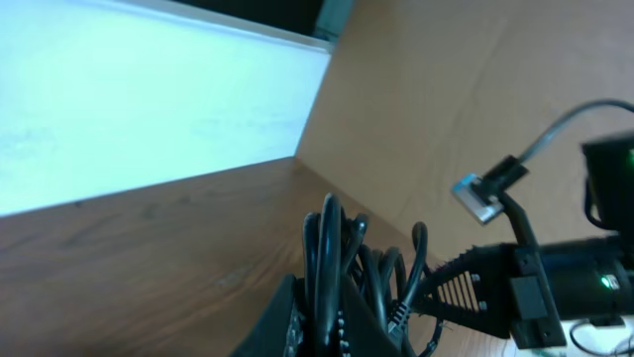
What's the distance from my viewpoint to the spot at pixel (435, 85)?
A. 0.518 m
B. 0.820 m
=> B
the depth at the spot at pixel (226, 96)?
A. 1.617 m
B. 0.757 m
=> B
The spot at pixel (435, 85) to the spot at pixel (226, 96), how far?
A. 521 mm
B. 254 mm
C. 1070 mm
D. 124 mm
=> A
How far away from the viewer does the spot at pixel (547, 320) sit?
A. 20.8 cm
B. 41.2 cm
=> A
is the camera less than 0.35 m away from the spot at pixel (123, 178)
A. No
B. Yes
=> A
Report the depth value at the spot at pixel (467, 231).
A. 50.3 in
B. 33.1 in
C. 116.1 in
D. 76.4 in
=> B
